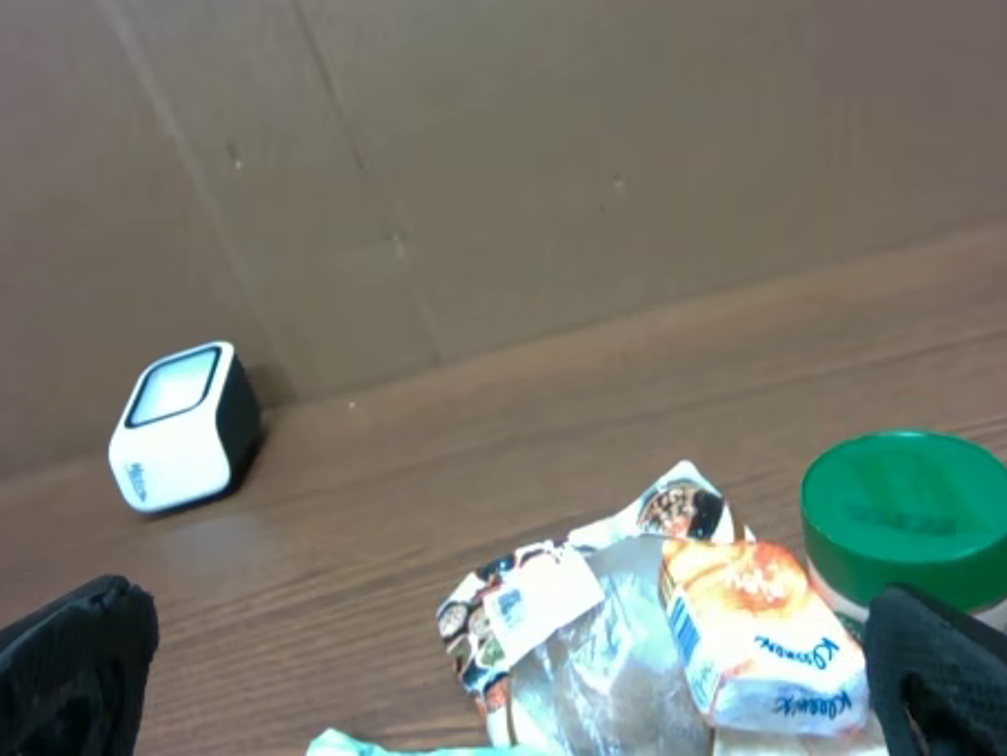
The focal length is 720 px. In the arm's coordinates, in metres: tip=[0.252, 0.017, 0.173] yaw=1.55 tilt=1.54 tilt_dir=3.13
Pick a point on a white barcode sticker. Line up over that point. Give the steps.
White barcode sticker: at (552, 590)
Where the gripper would land: below the picture
Gap right in the picture ≈ -0.035 m
Gap up in the picture ≈ 0.163 m
Picture right, in the arm's axes = (cos(yaw), sin(yaw)) = (cos(1.55), sin(1.55)) = (0.021, 1.000)
Picture up, in the arm's axes = (-sin(yaw), cos(yaw)) = (-1.000, 0.021)
Move = gap right · picture right + gap up · picture up = -0.035 · (0.021, 1.000) + 0.163 · (-1.000, 0.021) = (-0.164, -0.032) m
Goal = tip + move = (0.252, 0.017) + (-0.164, -0.032) = (0.088, -0.015) m
Distance to move = √((-0.164)² + (-0.032)²) = 0.167 m
Lined up already (within 0.02 m)? 0.167 ≥ 0.02, so no
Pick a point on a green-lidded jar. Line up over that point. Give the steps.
Green-lidded jar: at (912, 499)
Where the gripper would land: below the picture
Gap right in the picture ≈ 0.097 m
Gap up in the picture ≈ 0.116 m
Picture right, in the arm's axes = (cos(yaw), sin(yaw)) = (cos(1.55), sin(1.55)) = (0.021, 1.000)
Picture up, in the arm's axes = (-sin(yaw), cos(yaw)) = (-1.000, 0.021)
Move = gap right · picture right + gap up · picture up = 0.097 · (0.021, 1.000) + 0.116 · (-1.000, 0.021) = (-0.114, 0.099) m
Goal = tip + move = (0.252, 0.017) + (-0.114, 0.099) = (0.138, 0.116) m
Distance to move = √((-0.114)² + 0.099²) = 0.151 m
Lined up already (within 0.02 m)? 0.151 ≥ 0.02, so no
